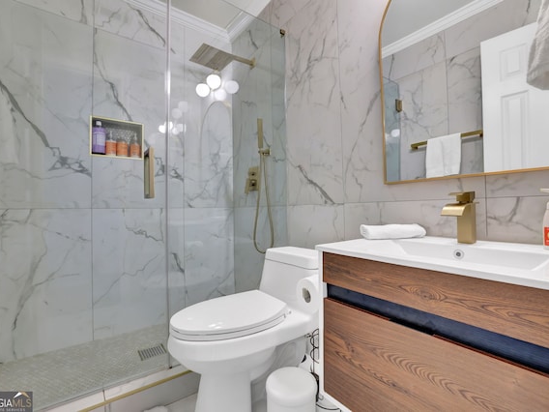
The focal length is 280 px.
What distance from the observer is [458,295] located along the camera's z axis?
587 millimetres

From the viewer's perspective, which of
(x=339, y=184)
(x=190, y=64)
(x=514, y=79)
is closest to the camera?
(x=514, y=79)

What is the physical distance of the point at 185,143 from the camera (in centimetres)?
180

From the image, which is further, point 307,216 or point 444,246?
point 307,216

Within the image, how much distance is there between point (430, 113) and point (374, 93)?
29cm

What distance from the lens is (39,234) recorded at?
4.99ft

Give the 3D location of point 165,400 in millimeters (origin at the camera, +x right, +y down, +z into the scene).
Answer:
(-532, 957, 1380)

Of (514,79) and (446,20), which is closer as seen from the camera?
(514,79)

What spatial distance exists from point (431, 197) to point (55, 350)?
2.05m

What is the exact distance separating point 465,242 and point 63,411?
1.69 meters

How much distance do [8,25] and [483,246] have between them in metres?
2.35

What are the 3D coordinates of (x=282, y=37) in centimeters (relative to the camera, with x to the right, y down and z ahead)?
(6, -112, 185)

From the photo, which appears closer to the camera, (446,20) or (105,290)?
(446,20)

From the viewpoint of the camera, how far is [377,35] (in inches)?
50.2

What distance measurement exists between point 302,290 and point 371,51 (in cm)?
114

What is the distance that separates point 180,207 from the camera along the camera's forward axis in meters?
1.77

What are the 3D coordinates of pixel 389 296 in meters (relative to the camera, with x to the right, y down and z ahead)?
(0.30, 0.24, 0.72)

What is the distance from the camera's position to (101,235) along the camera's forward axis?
1.68 metres

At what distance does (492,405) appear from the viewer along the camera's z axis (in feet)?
1.74

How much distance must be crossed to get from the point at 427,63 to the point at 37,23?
6.48 feet

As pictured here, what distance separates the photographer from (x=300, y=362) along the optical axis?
1.38 meters

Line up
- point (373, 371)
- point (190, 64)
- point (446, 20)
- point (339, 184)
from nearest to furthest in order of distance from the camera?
point (373, 371), point (446, 20), point (339, 184), point (190, 64)

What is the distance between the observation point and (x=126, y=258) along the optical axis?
1.72 m
